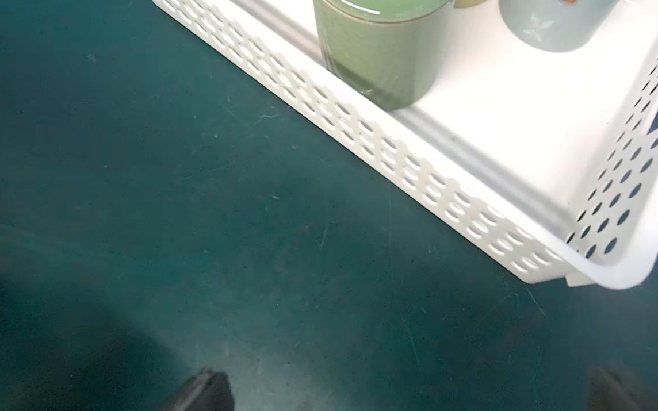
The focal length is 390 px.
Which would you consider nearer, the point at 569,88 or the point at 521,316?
the point at 521,316

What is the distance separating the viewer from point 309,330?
22.4 centimetres

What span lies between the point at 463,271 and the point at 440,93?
11.7 centimetres

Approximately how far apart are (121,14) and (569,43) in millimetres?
325

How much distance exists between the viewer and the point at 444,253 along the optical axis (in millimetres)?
230

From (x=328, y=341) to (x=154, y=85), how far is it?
0.635 feet

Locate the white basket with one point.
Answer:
(448,186)

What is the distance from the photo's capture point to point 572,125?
249 millimetres

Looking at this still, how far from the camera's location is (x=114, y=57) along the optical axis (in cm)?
28.9

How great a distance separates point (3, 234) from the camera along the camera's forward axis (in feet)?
0.837

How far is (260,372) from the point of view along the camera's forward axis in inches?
8.68

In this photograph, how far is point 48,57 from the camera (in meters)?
0.291

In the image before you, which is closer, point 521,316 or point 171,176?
point 521,316

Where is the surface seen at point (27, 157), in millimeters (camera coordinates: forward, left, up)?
(269, 176, 28)

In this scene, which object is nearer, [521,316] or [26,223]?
[521,316]

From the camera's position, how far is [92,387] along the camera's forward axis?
226 mm

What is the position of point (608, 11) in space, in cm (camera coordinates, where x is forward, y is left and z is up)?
(22.5, -18.8, 12.3)

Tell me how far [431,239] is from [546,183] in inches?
3.50
